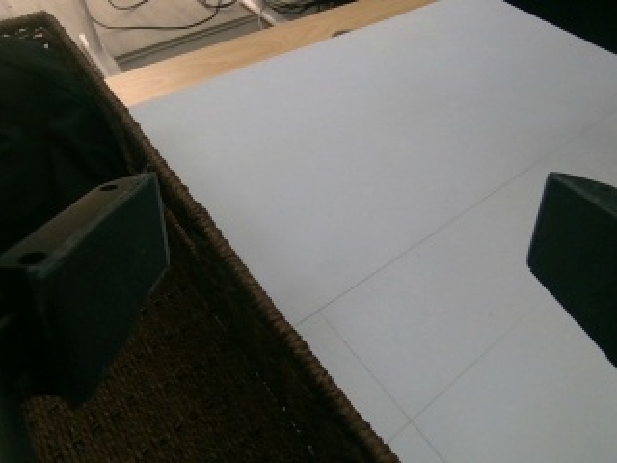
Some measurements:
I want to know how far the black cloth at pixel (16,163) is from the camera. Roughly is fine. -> 25 centimeters
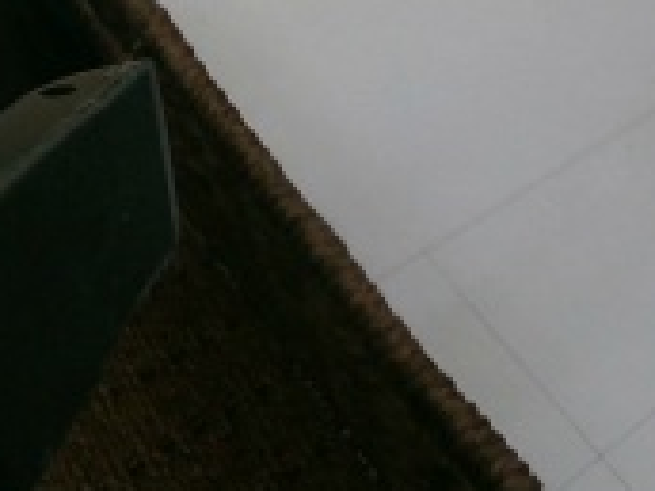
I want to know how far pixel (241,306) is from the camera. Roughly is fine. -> 28 centimeters
